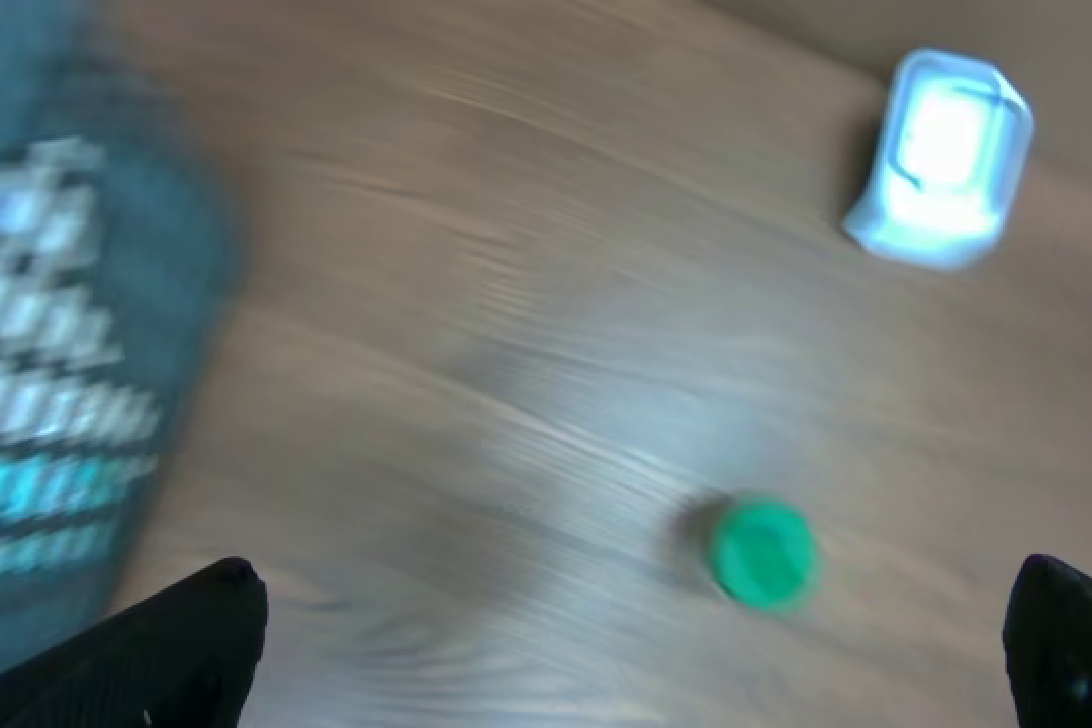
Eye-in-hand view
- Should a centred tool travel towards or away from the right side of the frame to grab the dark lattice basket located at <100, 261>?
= away from
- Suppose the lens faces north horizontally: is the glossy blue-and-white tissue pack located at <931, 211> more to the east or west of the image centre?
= east
